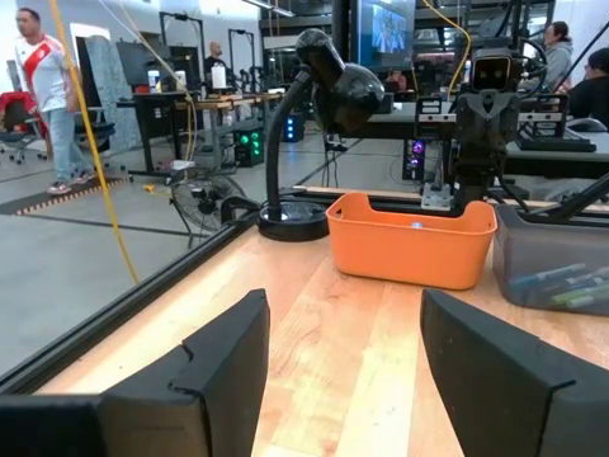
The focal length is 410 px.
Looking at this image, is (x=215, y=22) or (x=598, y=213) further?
(x=215, y=22)

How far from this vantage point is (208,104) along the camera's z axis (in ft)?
14.207

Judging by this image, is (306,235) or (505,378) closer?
(505,378)

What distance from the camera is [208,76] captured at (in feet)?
15.486

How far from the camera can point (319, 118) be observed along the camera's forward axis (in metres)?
0.707

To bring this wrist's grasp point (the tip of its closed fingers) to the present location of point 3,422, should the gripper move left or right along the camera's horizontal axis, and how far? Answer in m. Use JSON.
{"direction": "left", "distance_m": 0.036}

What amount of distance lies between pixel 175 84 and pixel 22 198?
6.289 ft

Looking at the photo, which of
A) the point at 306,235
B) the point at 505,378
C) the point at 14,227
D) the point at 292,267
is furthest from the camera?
the point at 14,227

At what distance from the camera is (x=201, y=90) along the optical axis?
179.58 inches

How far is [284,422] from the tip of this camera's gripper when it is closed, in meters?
0.227

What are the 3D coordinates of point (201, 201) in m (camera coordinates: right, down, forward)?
(-0.696, -0.183, 2.769)

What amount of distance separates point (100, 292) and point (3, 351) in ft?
1.851

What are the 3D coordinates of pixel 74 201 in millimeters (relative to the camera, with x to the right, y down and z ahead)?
(-2226, -263, 3949)

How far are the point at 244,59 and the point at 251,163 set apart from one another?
1.328m

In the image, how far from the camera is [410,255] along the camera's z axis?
1.579 ft

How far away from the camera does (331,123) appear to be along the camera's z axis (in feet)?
2.293

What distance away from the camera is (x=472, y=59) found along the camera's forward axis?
54.9 cm

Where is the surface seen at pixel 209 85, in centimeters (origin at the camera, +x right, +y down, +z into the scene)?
(-107.1, -161.7, 466.2)

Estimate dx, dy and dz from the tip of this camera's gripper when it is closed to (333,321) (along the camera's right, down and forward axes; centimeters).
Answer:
(2.0, 7.7, 31.7)

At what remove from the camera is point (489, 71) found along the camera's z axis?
0.541 m

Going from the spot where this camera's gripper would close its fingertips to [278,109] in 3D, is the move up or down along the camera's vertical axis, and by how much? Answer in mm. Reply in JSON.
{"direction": "up", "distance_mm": 205}

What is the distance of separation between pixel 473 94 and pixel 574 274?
24.9 centimetres

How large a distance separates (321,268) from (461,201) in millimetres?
311

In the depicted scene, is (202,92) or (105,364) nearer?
(105,364)

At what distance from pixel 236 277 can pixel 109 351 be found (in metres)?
0.182

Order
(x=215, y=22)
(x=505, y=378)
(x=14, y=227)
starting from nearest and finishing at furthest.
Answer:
(x=505, y=378), (x=14, y=227), (x=215, y=22)

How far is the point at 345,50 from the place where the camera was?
109.9 centimetres
